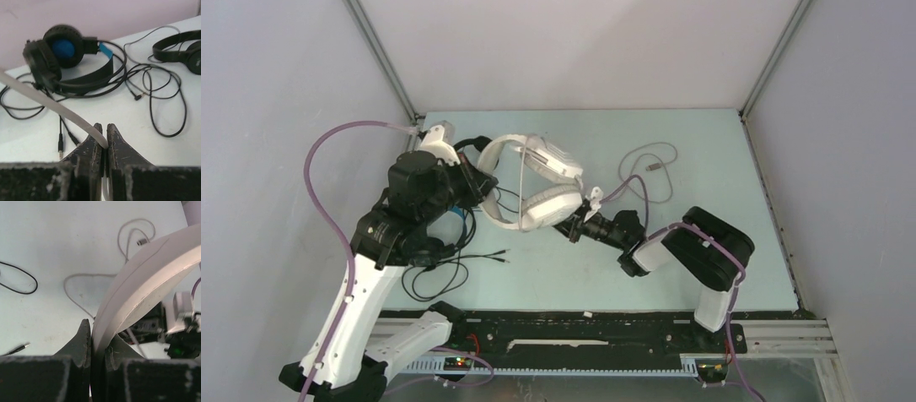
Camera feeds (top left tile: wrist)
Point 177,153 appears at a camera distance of 0.290 m.
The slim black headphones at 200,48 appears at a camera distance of 0.378 m.
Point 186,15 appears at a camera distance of 0.713 m.
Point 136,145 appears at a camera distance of 0.313 m.
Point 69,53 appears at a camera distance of 0.499 m.
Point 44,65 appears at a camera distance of 0.410 m.
